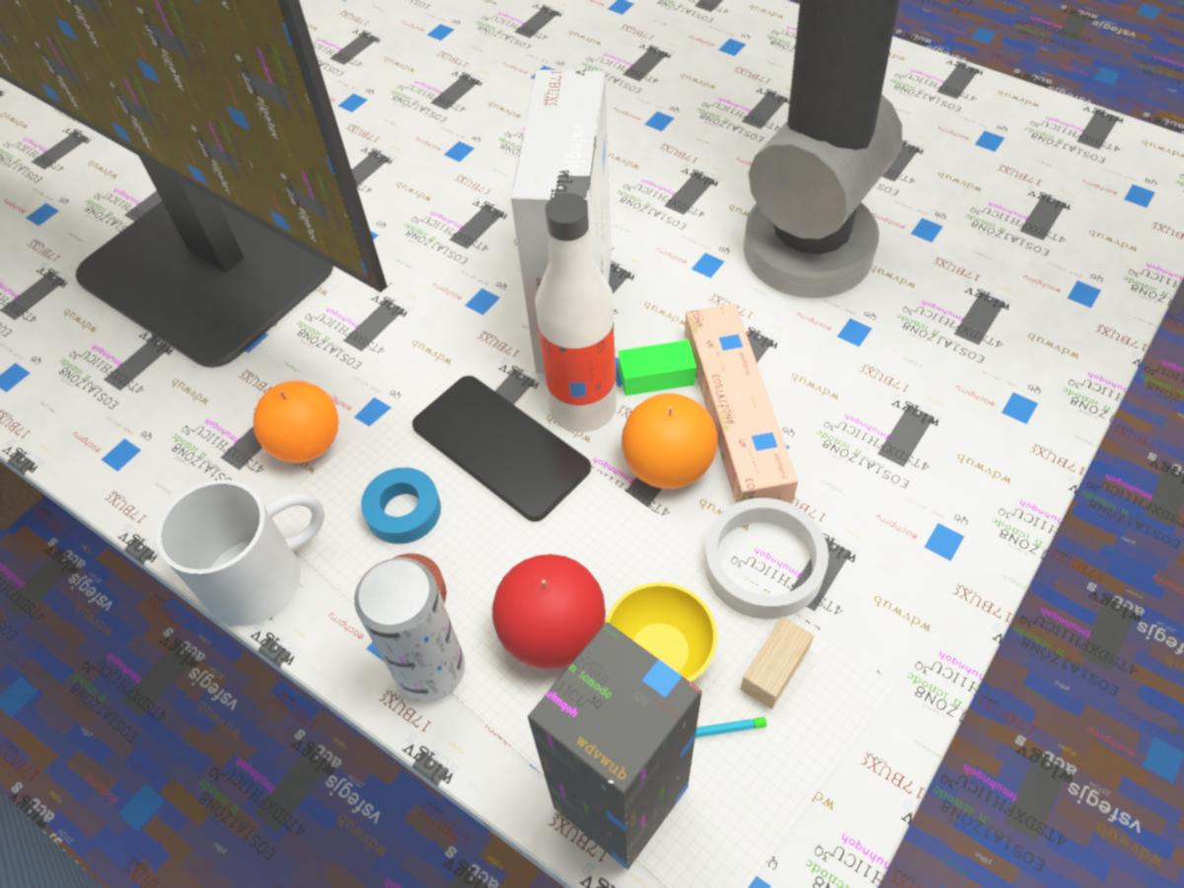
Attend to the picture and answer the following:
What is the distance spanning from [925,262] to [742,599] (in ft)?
1.372

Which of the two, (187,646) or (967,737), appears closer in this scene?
(967,737)

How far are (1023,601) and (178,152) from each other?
4.723 ft

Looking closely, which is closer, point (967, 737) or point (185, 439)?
point (185, 439)

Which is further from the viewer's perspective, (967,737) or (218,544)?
(967,737)

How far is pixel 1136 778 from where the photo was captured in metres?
1.484

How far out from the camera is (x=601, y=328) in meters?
0.759

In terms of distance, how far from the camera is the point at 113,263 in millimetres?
986

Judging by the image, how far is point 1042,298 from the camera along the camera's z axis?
92.4cm

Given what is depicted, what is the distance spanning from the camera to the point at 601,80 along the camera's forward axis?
0.798 meters

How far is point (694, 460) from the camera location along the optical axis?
778 mm

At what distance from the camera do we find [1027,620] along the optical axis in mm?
1631

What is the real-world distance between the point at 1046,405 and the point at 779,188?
29.7 centimetres

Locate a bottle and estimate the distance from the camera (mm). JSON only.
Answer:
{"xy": [575, 322], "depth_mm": 744}

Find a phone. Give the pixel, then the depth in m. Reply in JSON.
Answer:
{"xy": [502, 447], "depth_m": 0.844}

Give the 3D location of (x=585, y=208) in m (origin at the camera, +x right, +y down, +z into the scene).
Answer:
(-0.004, -0.163, 0.685)

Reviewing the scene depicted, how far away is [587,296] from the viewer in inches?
28.90

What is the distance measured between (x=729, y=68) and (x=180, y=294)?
0.649m

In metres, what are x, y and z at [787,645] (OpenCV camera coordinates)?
(0.141, 0.146, 0.716)
